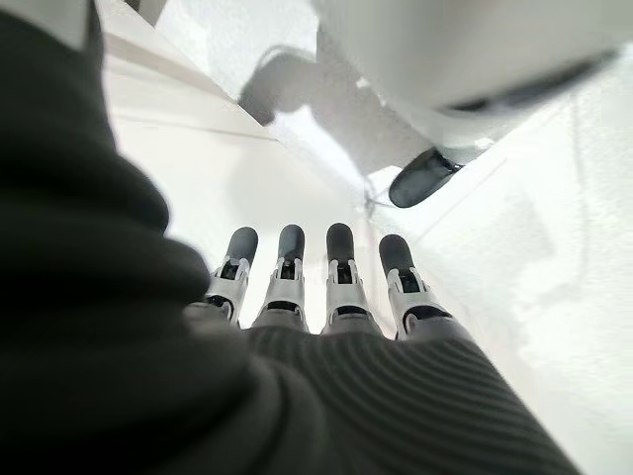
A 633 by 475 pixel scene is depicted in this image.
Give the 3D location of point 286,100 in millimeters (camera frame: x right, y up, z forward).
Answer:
(-9, 259, 547)

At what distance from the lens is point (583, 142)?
0.419 metres

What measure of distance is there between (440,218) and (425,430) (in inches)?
20.32

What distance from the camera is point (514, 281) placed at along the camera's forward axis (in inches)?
19.19

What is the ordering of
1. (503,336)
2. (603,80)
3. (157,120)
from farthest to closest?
1. (503,336)
2. (603,80)
3. (157,120)

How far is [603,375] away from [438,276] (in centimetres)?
29.9

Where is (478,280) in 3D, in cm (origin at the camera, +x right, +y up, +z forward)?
(32.1, -6.9, 50.6)

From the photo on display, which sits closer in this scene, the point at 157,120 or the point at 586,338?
the point at 157,120

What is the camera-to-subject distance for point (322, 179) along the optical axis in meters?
0.553

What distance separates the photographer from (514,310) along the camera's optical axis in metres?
0.496

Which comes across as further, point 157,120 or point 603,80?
point 603,80

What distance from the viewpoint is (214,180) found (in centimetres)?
26.5

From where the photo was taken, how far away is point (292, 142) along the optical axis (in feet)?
1.835

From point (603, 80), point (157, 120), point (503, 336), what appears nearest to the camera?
point (157, 120)

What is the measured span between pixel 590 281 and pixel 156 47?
2.571 ft

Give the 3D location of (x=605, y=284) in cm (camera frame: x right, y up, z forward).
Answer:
(48.4, -6.8, 44.3)

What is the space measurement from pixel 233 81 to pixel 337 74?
0.663 ft

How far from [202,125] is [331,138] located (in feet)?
0.869

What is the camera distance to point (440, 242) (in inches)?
20.20

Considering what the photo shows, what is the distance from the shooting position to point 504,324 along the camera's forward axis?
0.506 metres

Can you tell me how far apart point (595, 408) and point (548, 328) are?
161mm

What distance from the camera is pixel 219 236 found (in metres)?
0.210
